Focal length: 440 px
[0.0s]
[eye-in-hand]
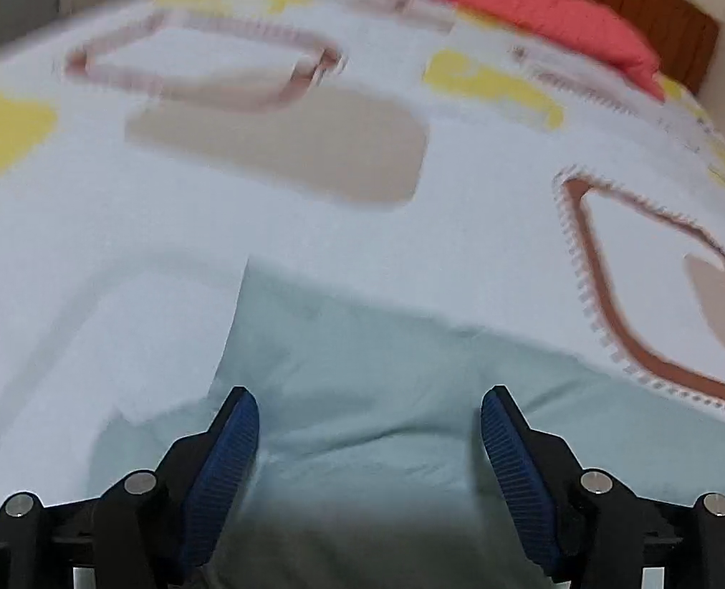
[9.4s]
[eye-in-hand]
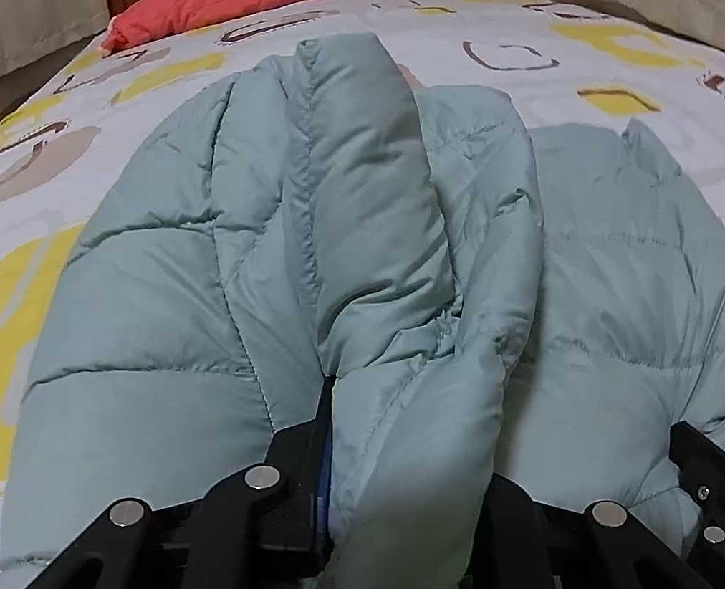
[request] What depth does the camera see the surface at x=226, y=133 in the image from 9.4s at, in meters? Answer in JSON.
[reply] {"estimate_m": 0.165}
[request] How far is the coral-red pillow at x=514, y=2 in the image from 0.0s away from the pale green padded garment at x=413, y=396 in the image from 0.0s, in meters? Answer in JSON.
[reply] {"estimate_m": 1.108}
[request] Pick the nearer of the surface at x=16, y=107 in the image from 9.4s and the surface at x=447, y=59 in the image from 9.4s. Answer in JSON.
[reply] {"estimate": "surface at x=447, y=59 in the image from 9.4s"}
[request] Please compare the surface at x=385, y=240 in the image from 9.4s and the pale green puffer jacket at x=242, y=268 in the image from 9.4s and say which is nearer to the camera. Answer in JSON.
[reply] {"estimate": "surface at x=385, y=240 in the image from 9.4s"}
